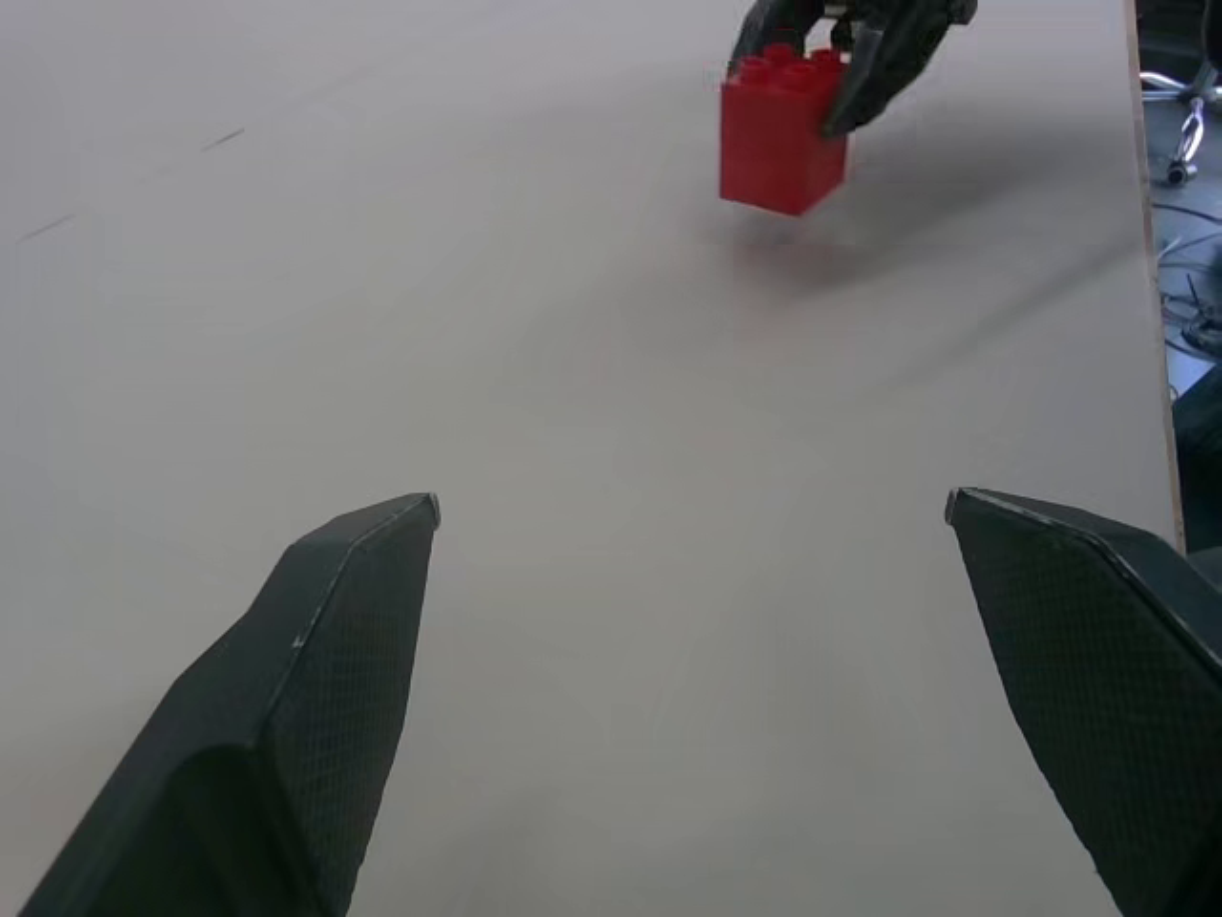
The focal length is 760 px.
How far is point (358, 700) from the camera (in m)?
0.07
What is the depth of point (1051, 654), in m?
0.08
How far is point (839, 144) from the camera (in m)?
0.25
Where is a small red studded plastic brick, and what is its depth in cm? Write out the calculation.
Location: (783, 167)
Opposite edges: (782, 212), (786, 46)
Span in the image = sqrt((786 - 782)**2 + (212 - 46)**2) = 166 px
True span ~ 5.2 cm
Depth = focal length * true span / span in the image = 760 * 5.2 / 166 = 23.8 cm
